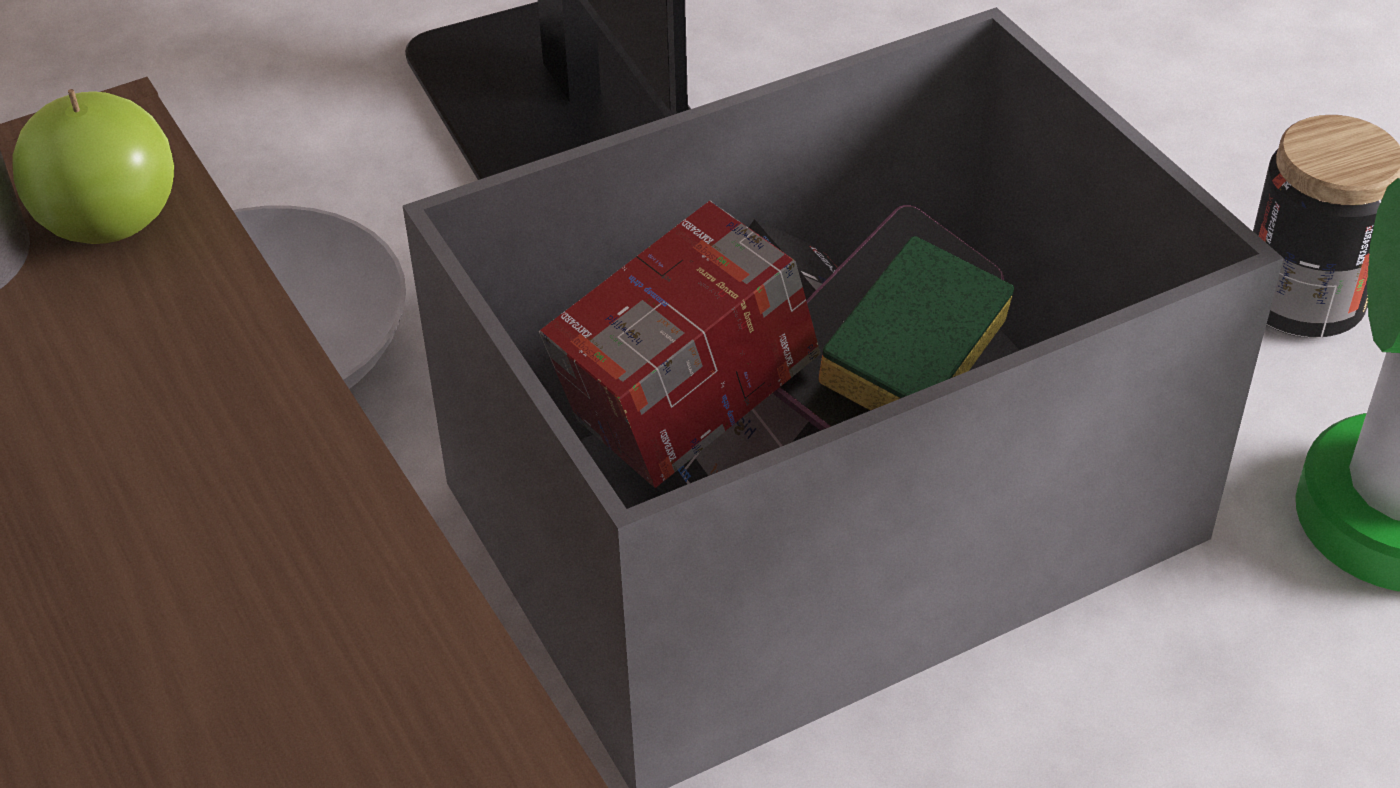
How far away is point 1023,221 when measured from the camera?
1.204m

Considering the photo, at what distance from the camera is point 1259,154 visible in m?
1.411

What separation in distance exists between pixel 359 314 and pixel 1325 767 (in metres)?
0.659

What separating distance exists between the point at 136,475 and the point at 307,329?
0.321ft

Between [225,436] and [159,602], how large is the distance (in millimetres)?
84

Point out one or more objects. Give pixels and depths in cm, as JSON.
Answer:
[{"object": "box", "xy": [682, 341], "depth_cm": 95.9}, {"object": "jar", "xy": [1324, 220], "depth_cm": 119.9}]

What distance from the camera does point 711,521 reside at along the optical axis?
0.907 meters

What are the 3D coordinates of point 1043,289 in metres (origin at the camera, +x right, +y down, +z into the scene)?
(0.213, -0.065, 1.211)

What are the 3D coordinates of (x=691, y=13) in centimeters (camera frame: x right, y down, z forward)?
(-0.7, -30.2, 154.9)

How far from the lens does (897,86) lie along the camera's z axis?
1152 mm

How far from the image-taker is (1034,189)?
1179 millimetres

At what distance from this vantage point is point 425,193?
1395mm

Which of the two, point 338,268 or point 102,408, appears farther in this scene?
point 338,268

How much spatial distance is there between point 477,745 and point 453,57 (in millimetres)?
923

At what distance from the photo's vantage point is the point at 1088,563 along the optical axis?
1.102 metres

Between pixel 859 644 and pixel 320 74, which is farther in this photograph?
pixel 320 74

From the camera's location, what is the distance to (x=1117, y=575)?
1.127 metres

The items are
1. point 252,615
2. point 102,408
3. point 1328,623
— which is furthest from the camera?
point 1328,623
